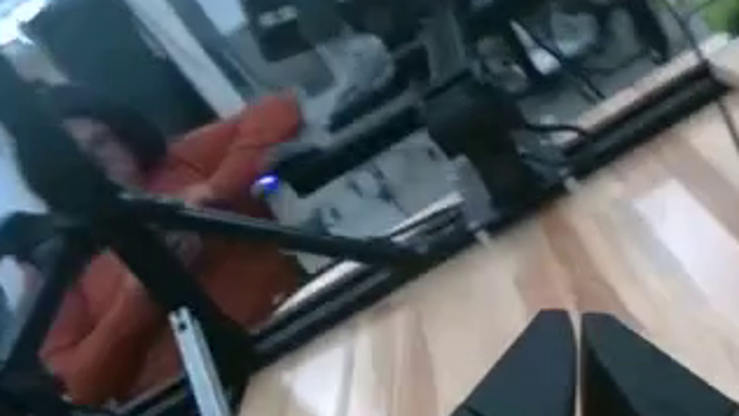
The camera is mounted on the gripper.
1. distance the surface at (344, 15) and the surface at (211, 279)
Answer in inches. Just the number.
14.8
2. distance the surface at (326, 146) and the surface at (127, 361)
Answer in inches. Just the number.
19.1
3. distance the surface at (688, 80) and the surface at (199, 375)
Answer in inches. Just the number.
23.3
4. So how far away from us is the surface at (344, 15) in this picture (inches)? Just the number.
23.7
